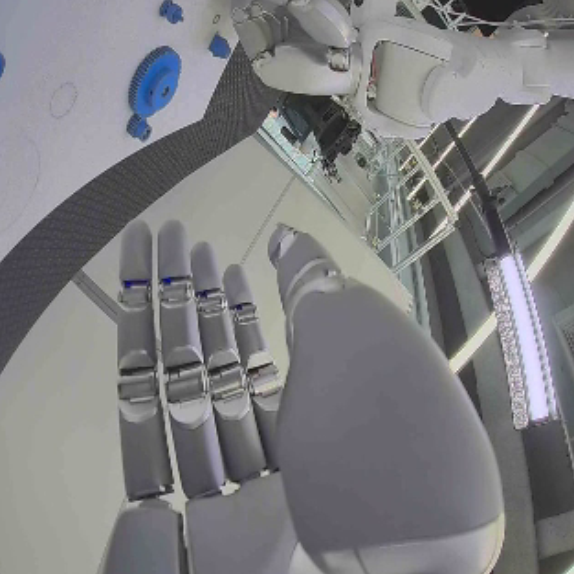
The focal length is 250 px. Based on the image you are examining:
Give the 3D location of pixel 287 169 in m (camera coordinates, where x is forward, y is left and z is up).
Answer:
(1.367, 0.006, 0.533)

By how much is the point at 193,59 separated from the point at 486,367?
3015 mm

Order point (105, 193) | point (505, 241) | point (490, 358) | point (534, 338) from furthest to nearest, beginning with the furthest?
point (490, 358), point (505, 241), point (534, 338), point (105, 193)

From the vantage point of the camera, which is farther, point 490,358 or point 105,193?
point 490,358

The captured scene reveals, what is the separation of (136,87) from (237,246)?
43.10 inches

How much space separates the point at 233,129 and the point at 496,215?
751mm

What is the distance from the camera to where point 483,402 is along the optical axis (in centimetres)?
195.6

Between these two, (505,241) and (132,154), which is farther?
(505,241)

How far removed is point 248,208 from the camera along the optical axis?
4.283ft

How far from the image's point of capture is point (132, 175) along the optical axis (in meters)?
0.312

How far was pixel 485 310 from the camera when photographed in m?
2.172

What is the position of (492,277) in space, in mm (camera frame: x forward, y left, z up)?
(543, -565, 36)

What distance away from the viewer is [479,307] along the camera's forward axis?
2269 millimetres

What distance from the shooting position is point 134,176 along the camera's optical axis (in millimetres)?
319

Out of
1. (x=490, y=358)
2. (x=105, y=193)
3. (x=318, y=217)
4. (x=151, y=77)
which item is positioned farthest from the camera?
(x=490, y=358)

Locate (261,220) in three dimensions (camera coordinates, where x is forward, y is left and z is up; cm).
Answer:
(133.1, 13.9, 28.5)

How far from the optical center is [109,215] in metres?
0.312

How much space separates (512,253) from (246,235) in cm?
114.8

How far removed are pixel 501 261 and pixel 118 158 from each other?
2.759ft

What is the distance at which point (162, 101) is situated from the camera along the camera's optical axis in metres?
0.224

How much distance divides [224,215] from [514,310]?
4.078ft

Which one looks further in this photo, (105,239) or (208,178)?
(208,178)

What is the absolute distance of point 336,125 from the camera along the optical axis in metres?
2.078
